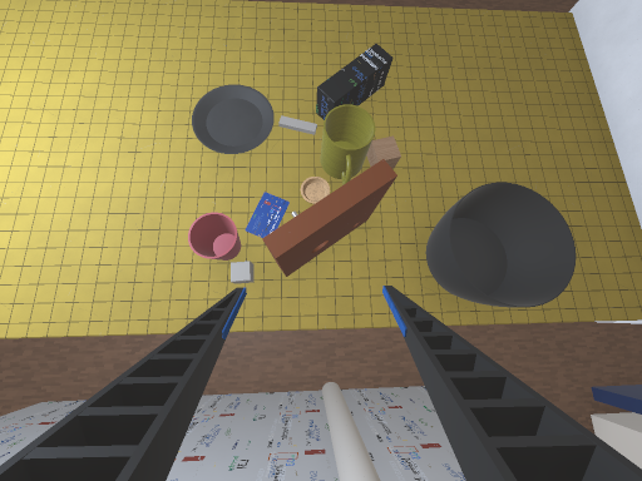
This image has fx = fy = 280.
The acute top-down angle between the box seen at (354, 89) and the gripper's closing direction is 43 deg.
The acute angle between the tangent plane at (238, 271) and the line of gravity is 90 deg.
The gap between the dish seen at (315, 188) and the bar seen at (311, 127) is 101 millimetres.
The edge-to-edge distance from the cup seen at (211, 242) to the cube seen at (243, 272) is 9 millimetres.
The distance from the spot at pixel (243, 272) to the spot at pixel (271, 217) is 120 millimetres.
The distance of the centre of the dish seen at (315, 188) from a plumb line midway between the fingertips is 215 millimetres.
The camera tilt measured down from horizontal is 75 deg.
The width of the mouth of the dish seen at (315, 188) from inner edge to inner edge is 48 millimetres.
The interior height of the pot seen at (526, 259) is 121 millimetres.
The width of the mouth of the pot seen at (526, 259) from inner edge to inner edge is 188 millimetres.
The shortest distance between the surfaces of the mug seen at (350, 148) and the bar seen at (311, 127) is 35 millimetres.
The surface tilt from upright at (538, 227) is 5 deg.
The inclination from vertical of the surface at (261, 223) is 90 deg.
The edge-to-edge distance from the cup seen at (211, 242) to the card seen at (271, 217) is 18 millimetres.
